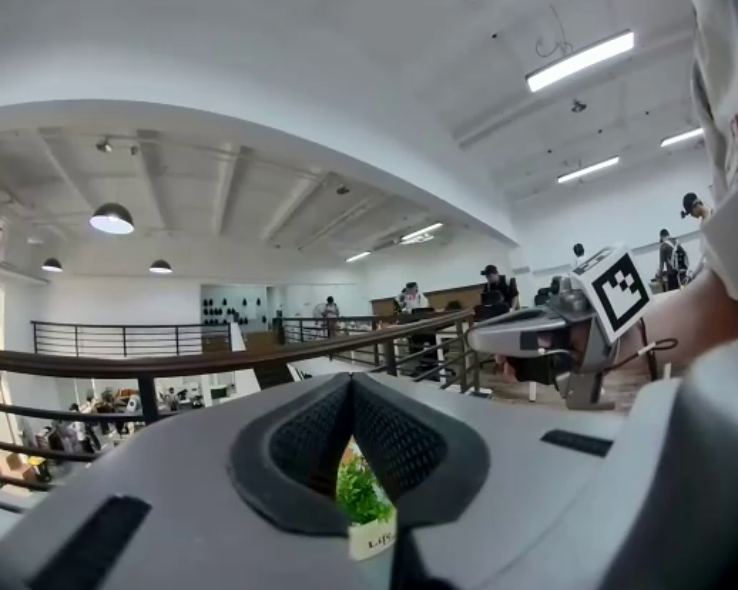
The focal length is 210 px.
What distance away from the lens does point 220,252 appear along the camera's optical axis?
16.156 ft

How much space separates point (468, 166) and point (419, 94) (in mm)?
1317

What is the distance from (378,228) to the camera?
19.100 ft

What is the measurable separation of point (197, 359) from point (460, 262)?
5707 mm

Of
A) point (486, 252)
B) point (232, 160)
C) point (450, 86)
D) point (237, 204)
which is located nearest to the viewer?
point (450, 86)

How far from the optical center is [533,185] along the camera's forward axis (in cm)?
389.8

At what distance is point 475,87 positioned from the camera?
72.61 inches

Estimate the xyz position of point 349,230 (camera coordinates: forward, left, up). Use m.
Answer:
(5.720, 0.521, 1.785)

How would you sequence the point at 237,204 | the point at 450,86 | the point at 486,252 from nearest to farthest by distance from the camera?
the point at 450,86 < the point at 237,204 < the point at 486,252

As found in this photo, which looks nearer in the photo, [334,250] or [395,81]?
[395,81]

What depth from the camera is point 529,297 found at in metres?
4.505

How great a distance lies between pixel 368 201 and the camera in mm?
4357

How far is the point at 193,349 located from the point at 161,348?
32.10 inches

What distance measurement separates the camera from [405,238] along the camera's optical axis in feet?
18.490

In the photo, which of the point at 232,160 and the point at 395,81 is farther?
the point at 232,160

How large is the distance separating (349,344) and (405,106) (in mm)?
2598

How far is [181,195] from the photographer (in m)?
3.121

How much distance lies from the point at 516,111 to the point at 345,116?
8.426 ft

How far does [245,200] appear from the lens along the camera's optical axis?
3.883 m

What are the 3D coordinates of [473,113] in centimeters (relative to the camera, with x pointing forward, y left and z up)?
(226.5, -153.7, 249.0)

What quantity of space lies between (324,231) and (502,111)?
4616mm

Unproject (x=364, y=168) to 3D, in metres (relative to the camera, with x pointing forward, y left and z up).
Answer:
(1.408, 0.026, 0.918)

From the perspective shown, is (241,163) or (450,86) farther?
(241,163)
